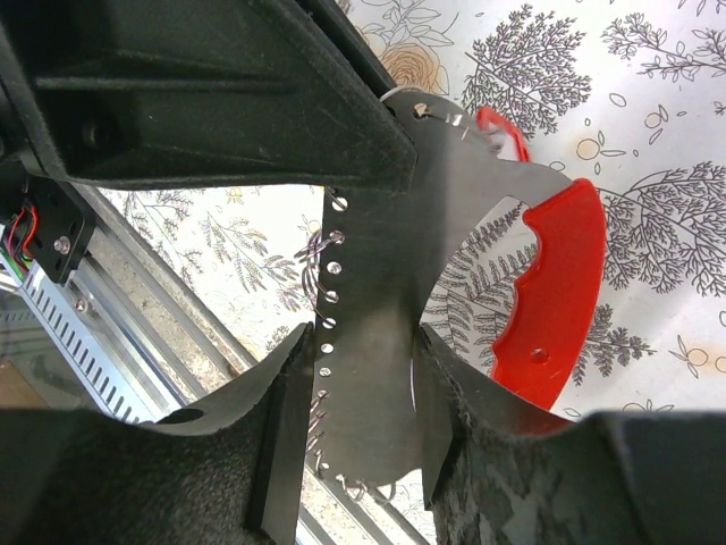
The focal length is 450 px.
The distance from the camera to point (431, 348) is 121mm.
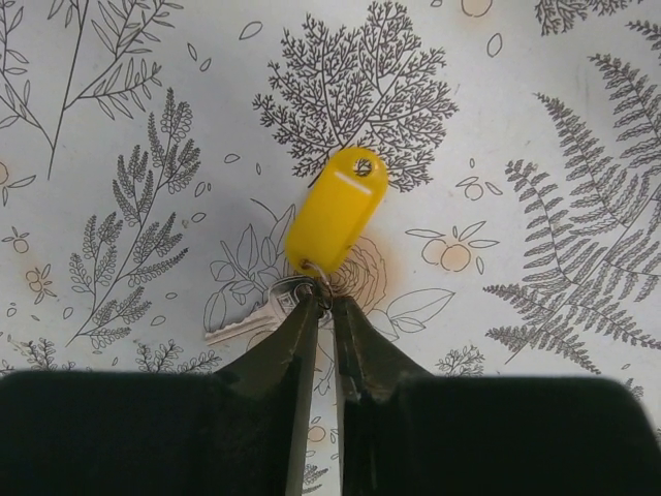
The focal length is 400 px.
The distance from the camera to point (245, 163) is 137mm.
